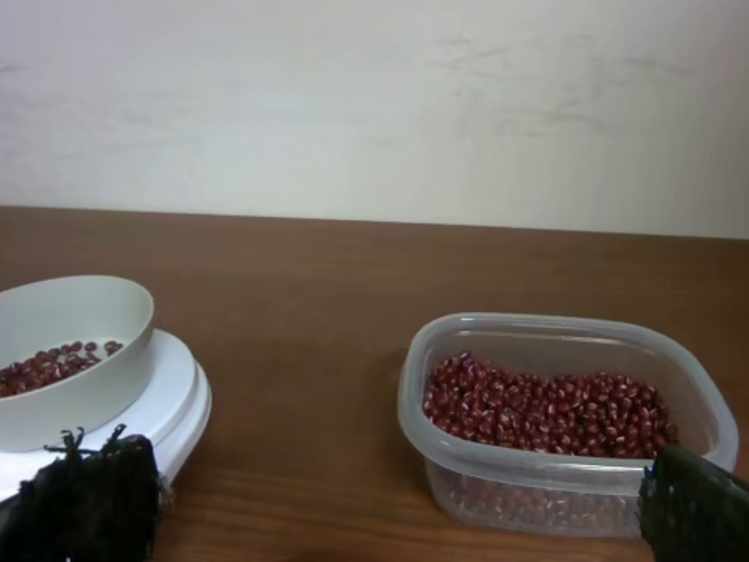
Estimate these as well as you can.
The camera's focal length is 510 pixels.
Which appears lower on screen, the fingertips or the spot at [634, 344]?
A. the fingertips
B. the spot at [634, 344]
A.

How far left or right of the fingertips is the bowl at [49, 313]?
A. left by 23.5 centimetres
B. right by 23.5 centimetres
A.

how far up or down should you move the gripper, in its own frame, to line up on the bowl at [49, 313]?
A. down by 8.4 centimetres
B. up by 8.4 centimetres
A.

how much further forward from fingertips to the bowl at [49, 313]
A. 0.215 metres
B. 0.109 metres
A.

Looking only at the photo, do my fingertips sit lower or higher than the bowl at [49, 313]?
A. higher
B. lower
B.

